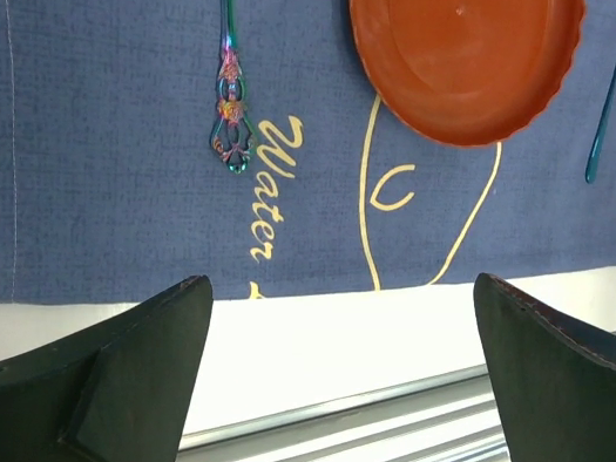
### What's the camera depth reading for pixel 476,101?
roughly 301 millimeters

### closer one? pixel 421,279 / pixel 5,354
pixel 5,354

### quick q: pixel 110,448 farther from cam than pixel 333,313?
no

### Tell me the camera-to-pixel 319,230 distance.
roughly 287 millimeters

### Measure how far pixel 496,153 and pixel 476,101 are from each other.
roughly 44 millimeters

